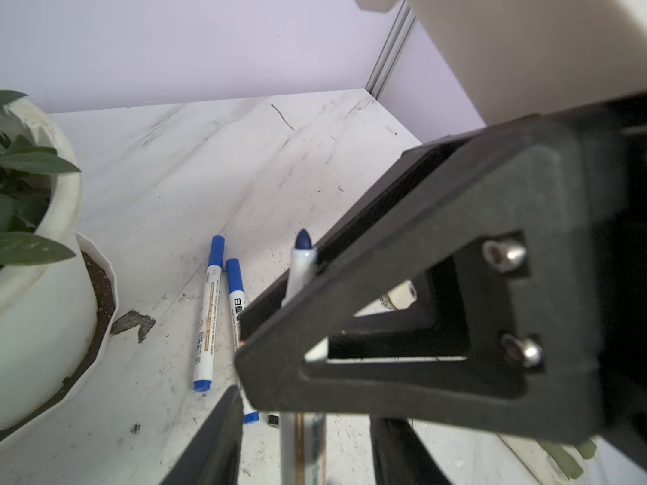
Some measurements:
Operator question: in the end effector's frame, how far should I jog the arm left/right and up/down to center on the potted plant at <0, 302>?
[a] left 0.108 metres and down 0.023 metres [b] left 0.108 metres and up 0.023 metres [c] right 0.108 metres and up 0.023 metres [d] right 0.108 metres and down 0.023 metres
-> [b]
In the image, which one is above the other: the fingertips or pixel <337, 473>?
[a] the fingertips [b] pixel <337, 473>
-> [a]
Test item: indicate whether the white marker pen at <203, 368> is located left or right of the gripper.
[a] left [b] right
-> [a]
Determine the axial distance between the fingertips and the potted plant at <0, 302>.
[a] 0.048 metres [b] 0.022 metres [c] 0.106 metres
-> [b]
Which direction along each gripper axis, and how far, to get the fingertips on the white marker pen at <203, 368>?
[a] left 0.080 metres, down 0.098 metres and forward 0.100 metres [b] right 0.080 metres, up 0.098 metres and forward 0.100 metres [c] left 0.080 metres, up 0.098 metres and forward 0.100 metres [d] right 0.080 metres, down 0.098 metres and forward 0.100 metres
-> [a]
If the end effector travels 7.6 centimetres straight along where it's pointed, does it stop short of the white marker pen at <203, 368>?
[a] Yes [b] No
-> [a]
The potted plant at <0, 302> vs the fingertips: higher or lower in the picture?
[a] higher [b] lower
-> [a]
